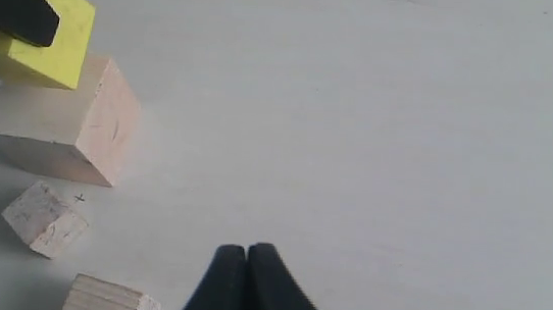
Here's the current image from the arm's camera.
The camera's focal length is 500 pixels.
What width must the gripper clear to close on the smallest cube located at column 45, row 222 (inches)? Approximately 2.1 inches.
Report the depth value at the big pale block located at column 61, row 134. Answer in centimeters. Estimated at 36.1 centimeters.
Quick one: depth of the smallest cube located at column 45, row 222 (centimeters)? It's roughly 37.6 centimeters from the lens.
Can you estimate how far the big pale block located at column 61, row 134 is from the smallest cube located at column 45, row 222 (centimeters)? Close to 7.0 centimeters.
